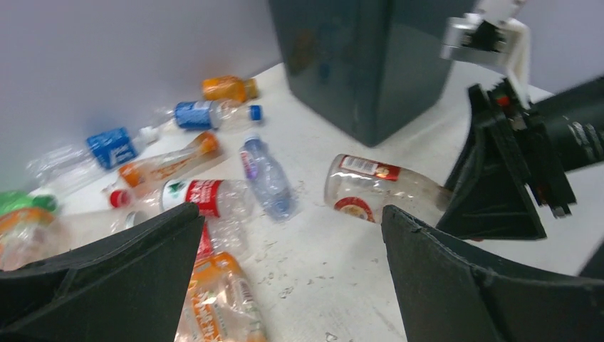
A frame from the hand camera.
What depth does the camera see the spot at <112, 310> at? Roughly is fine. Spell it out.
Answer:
Eight centimetres.
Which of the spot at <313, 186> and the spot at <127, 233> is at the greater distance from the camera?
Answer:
The spot at <313, 186>.
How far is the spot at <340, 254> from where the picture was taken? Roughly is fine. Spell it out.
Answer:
Forty-four centimetres.
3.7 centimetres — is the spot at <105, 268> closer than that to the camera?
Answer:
No.
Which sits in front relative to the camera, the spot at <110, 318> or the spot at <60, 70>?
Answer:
The spot at <110, 318>.
